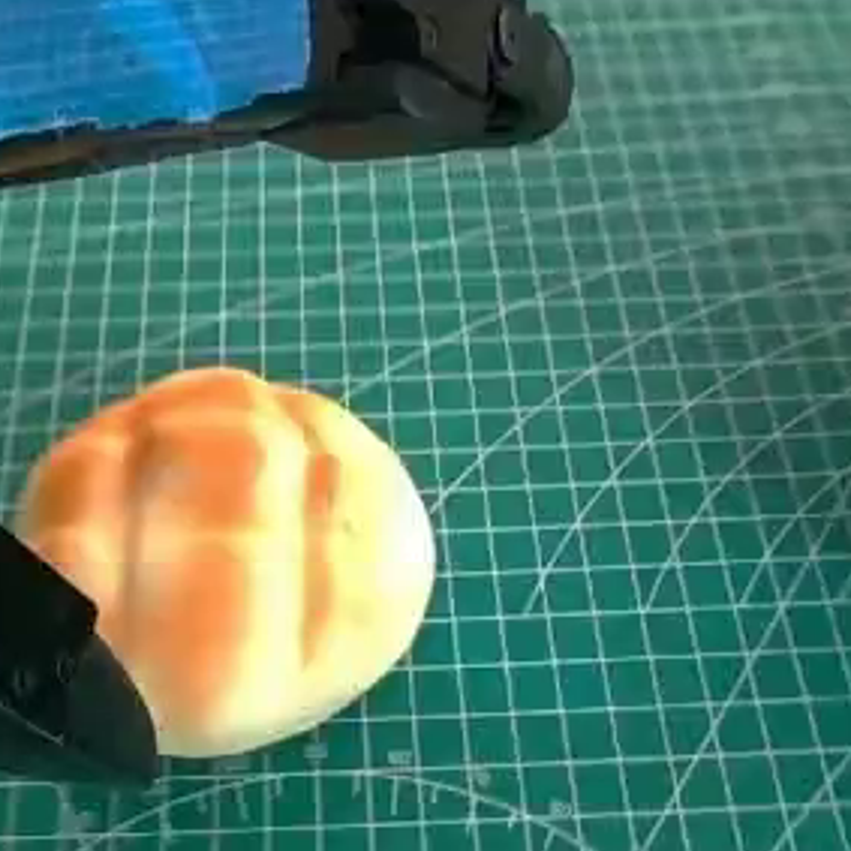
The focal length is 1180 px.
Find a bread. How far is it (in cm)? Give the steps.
Position in the image: (233, 515)
Opposite edges: (141, 395), (348, 705)
Span in the image = √((348 − 141)² + (705 − 395)²) = 373 px
Real span ≈ 6.8 cm
Distance = focal length × real span / span in the image = 1180 × 6.8 / 373 = 21.5 cm
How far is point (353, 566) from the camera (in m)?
0.211
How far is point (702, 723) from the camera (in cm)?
22.9
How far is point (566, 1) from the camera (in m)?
0.352
